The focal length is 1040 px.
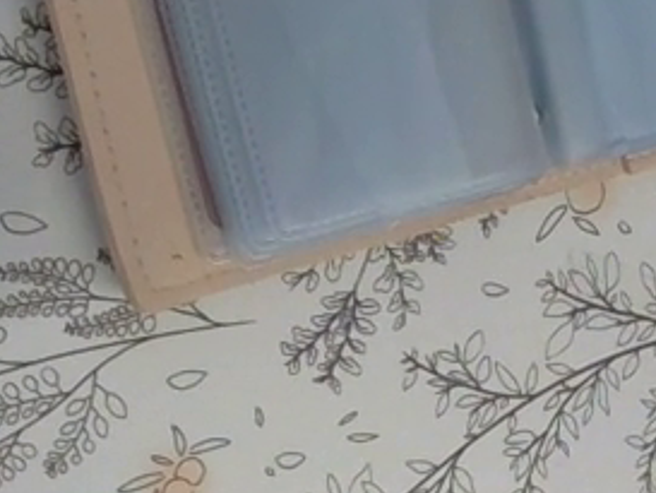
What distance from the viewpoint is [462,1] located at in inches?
7.07

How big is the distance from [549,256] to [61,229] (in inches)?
3.63

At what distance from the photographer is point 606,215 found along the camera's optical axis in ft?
0.677

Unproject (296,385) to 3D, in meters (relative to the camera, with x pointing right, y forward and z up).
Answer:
(-0.005, 0.183, -0.024)

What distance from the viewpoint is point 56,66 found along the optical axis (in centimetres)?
16.7

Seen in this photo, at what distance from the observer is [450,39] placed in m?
0.178

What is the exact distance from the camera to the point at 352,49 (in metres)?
0.170

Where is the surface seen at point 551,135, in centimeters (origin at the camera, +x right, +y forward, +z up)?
(4.1, 19.1, 2.0)

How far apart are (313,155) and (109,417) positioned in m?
0.054

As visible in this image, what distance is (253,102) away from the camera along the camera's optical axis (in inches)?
6.53

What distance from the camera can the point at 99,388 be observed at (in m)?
0.170

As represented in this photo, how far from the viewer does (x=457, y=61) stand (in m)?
0.178

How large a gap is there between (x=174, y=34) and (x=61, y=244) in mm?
38

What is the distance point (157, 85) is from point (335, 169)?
0.031m

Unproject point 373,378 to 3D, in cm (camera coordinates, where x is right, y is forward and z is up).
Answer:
(0.8, 18.8, -2.4)

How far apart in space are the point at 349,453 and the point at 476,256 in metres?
0.044

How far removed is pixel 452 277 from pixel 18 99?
8.3 centimetres

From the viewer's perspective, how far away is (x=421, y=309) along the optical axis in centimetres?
19.2
